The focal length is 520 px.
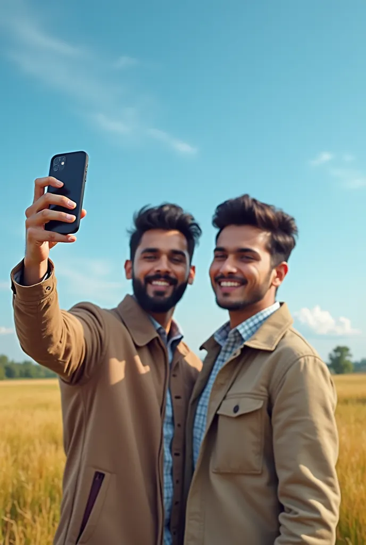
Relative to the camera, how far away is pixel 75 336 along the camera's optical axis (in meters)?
2.80

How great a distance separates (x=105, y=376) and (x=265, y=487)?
104cm

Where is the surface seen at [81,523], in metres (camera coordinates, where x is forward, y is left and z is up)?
(2.78, 0.54, -1.34)

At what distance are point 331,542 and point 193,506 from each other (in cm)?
69

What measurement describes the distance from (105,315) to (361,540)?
120 inches

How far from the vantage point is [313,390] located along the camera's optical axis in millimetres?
2480

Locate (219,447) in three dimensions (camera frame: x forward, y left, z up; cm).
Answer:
(264, -19, -89)

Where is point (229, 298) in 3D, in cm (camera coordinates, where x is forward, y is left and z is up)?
(318, -28, -16)

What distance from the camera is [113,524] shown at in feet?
9.12

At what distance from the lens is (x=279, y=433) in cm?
248

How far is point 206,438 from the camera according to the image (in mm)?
2715

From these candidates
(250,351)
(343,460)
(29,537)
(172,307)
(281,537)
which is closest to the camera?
(281,537)

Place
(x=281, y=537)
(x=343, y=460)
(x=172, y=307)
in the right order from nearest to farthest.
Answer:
(x=281, y=537) → (x=172, y=307) → (x=343, y=460)

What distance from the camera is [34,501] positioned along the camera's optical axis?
539 cm

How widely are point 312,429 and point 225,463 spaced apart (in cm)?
48

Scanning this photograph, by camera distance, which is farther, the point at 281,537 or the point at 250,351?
the point at 250,351

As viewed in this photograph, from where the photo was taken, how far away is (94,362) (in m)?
2.96

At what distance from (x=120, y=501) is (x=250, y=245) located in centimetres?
166

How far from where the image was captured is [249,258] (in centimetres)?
323

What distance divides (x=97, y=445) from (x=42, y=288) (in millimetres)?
1014

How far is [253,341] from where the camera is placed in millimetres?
2787

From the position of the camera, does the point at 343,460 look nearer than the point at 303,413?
No

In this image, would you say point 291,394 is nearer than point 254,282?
Yes
